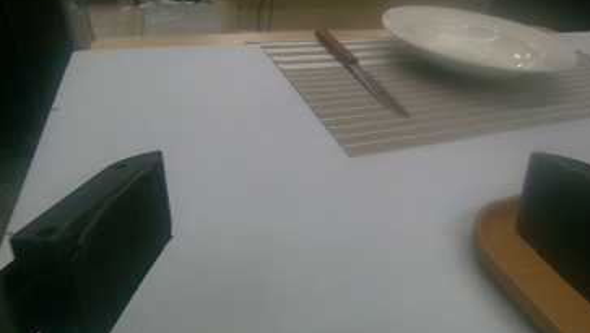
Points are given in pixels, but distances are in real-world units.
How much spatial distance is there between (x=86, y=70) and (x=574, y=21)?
1.037m

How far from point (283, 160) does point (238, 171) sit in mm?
32

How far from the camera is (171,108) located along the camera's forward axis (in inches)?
11.01

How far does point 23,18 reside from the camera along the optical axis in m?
1.025

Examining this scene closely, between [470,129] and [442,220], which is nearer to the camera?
[442,220]

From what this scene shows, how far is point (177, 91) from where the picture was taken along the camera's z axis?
11.84 inches

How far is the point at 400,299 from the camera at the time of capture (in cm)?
16.3

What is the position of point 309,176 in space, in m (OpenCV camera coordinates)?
(0.010, 0.006, 0.228)

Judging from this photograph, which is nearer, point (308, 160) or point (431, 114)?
point (308, 160)

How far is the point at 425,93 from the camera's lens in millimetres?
340

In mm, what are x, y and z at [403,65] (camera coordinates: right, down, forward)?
(123, -114, 391)

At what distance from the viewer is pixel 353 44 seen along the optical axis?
43.3 centimetres

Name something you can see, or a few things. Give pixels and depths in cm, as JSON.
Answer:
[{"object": "knife", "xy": [360, 73], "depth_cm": 35.6}]

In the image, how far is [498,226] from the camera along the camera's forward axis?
19.8cm

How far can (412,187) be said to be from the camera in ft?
0.740

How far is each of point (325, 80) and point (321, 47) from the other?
93 millimetres

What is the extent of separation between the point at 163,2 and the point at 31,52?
2.166 metres

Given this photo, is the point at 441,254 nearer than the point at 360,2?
Yes
